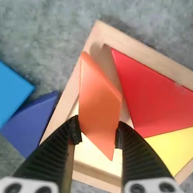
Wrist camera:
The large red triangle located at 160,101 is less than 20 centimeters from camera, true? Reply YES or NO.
YES
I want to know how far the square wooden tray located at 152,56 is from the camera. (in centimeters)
Estimated at 11.2 centimeters.
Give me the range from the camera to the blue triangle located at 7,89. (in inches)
It's about 4.9 inches away.
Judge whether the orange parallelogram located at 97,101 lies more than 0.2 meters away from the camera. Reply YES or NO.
NO
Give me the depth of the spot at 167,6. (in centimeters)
10.6 centimeters.
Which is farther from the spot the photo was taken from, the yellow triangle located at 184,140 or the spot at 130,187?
the yellow triangle located at 184,140
